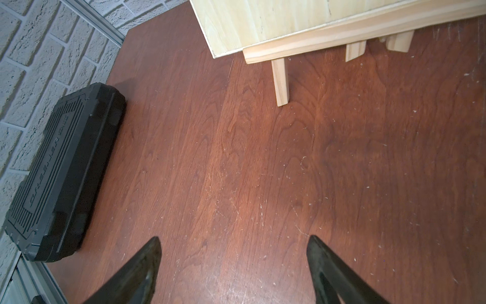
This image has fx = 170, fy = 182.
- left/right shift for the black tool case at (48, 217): Left 0.36 m.
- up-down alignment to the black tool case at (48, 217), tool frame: Down 0.17 m.
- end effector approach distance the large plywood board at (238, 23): 0.13 m.
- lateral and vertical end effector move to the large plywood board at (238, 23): Right 0.00 m, up 0.12 m.
